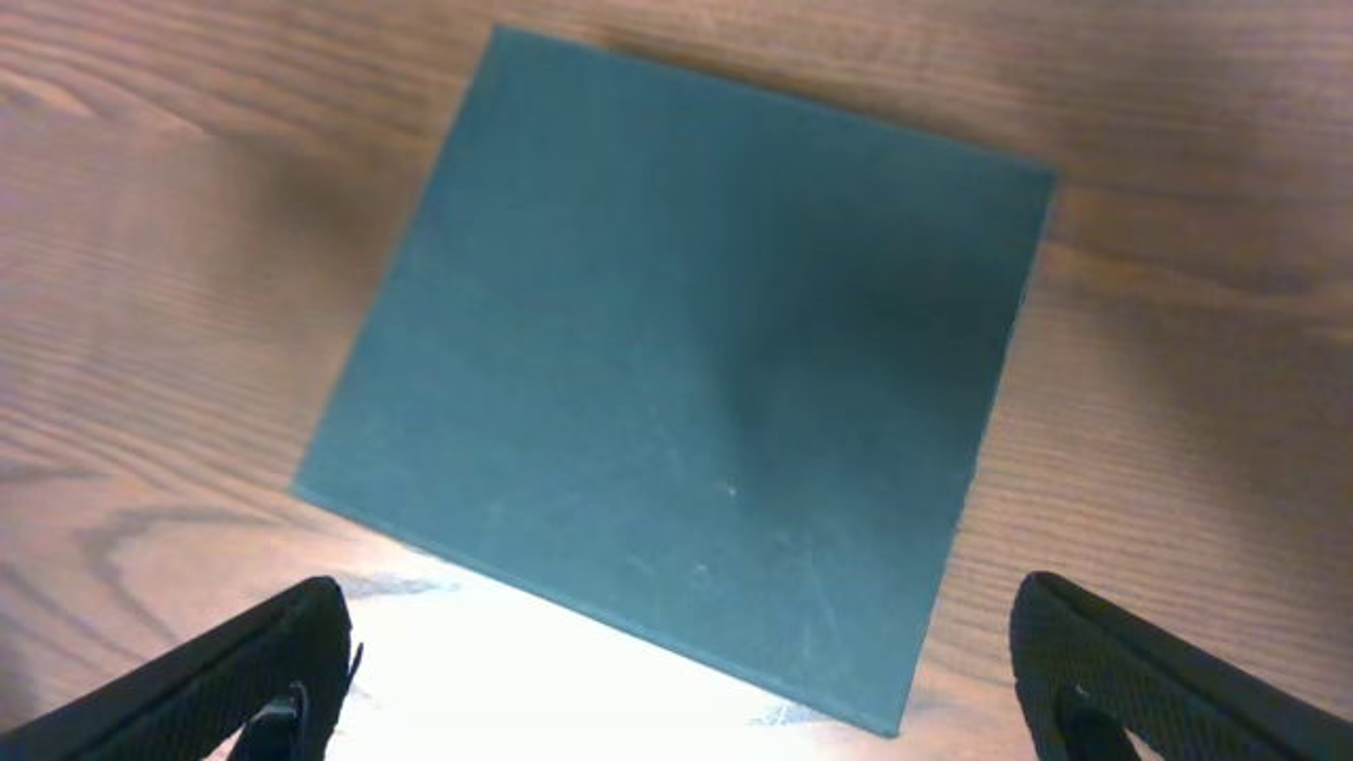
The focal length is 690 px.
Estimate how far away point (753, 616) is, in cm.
20.6
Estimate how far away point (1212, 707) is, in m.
0.062
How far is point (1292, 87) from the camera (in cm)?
28.5
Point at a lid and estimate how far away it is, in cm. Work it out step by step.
Pixel: (677, 360)
Opposite edges: (393, 262), (975, 456)
Apparent size = sqrt((975 - 393)^2 + (456 - 262)^2) = 613 px
Actual size ≈ 19.8 cm
Distance = focal length * actual size / apparent size = 690 * 19.8 / 613 = 22.3 cm
